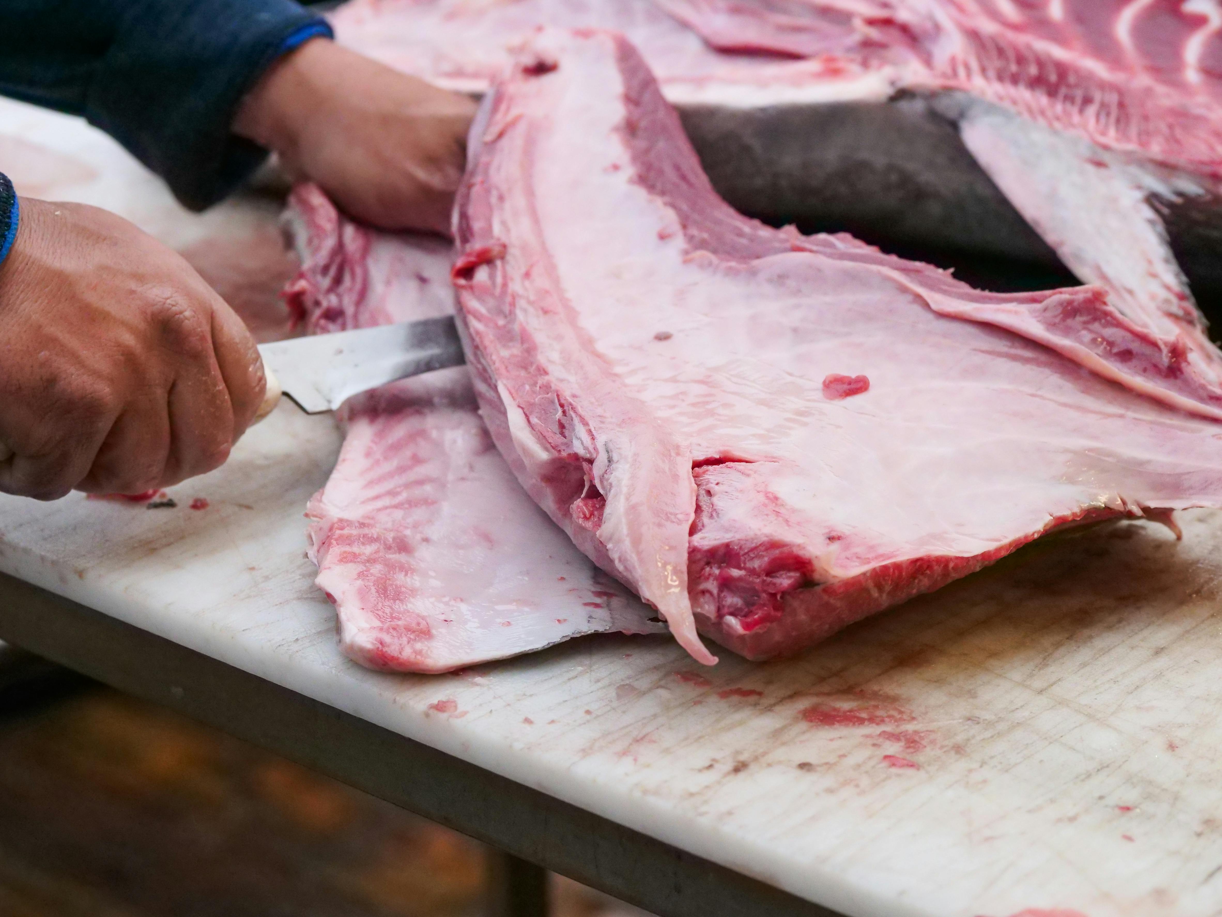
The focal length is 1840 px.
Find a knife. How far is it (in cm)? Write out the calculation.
Location: (356, 362)
Opposite edges: (268, 381), (456, 338)
Apparent size = sqrt((456 - 268)**2 + (381 - 338)**2) = 193 px
Physical size ~ 11.5 cm
Depth = focal length * physical size / apparent size = 1840 * 11.5 / 193 = 109.6 cm
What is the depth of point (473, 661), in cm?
89.3
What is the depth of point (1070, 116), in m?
1.231
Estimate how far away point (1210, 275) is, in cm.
120.7
